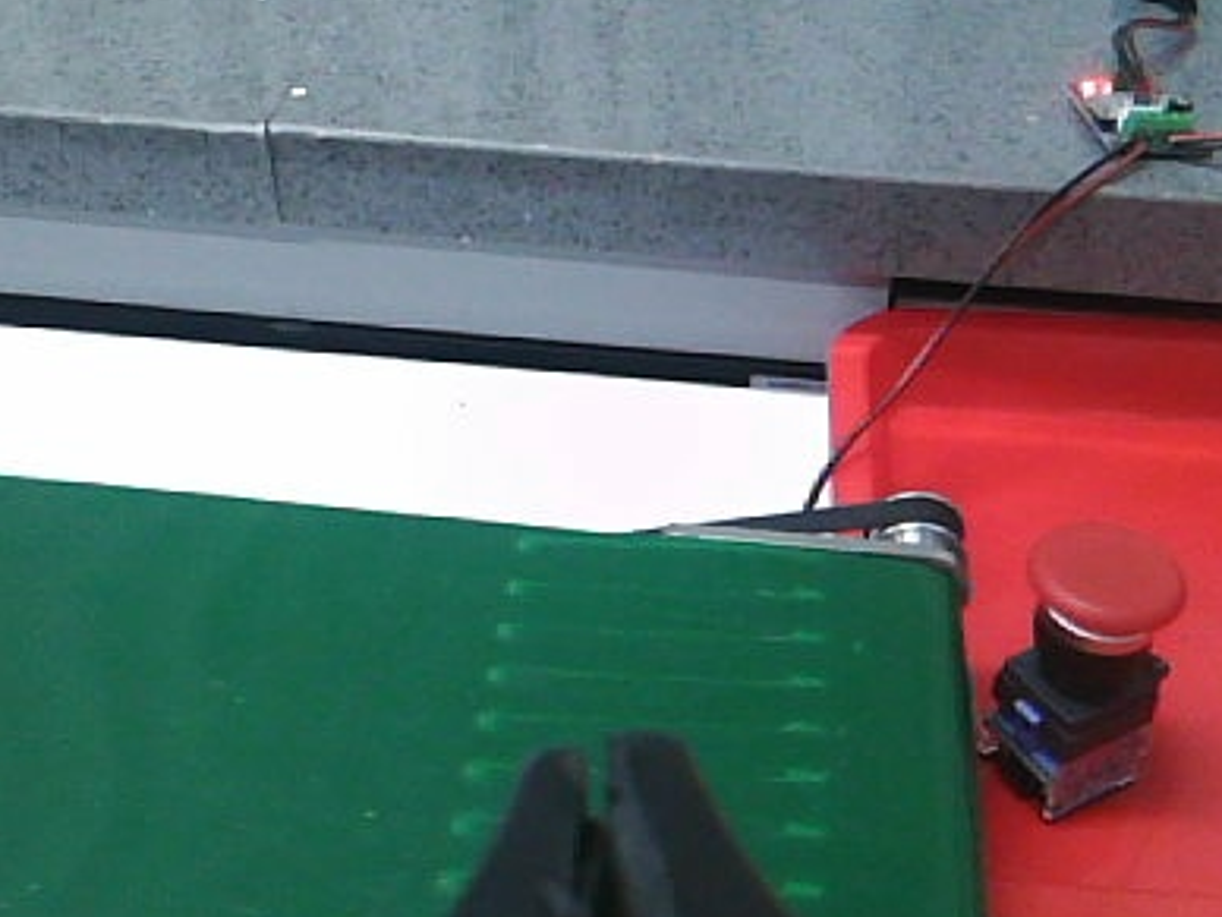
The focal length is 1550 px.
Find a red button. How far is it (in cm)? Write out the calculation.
Location: (1113, 581)
Edges: (1031, 579), (1182, 579)
Size in the image = 1182 - 1031 = 151 px
Real size ≈ 3.6 cm
Distance from the camera = focal length * real size / size in the image = 1550 * 3.6 / 151 = 37.0 cm
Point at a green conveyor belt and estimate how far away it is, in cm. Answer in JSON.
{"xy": [99, 738], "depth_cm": 35.3}
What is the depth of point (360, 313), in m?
0.592
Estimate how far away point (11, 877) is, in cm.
32.3
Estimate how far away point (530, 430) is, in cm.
55.8
